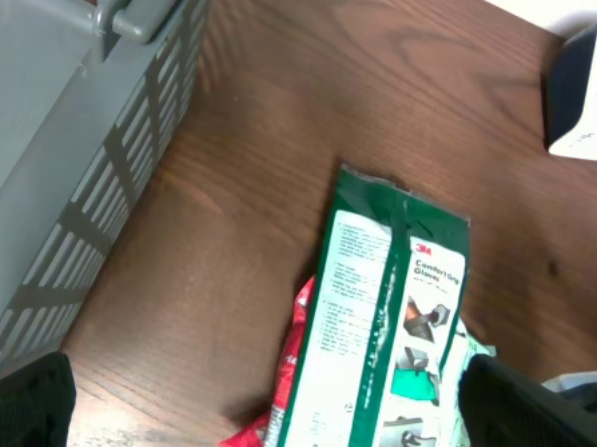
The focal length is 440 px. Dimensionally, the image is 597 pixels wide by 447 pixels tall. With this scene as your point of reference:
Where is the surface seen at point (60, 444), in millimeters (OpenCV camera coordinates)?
(-53, 50, 92)

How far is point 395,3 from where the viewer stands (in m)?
0.481

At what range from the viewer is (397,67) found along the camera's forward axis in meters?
0.465

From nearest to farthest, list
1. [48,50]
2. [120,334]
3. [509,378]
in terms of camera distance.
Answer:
[509,378] < [120,334] < [48,50]

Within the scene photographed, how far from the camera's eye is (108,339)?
346 mm

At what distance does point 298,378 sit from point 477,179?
27.9 cm

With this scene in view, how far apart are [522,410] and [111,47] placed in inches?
7.92

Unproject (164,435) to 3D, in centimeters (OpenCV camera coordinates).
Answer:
(-10.9, 17.3, 34.3)

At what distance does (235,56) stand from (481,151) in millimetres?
271

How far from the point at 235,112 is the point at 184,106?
0.223 ft

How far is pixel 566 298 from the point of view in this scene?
0.458 metres

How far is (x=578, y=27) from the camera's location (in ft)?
1.654

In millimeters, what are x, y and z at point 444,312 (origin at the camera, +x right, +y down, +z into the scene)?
(123, 76, 380)

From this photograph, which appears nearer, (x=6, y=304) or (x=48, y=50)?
(x=6, y=304)

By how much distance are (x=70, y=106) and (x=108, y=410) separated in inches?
10.29

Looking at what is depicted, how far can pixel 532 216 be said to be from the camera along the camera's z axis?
46.7 centimetres

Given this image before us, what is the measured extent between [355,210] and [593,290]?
279 mm

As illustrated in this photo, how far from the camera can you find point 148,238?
1.214ft

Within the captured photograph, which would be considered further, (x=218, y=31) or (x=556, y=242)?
(x=556, y=242)

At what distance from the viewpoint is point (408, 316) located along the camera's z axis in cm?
36.3

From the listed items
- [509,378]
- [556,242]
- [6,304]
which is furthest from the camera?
[556,242]

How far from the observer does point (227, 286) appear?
0.379 m

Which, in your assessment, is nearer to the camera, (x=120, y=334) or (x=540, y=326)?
(x=120, y=334)
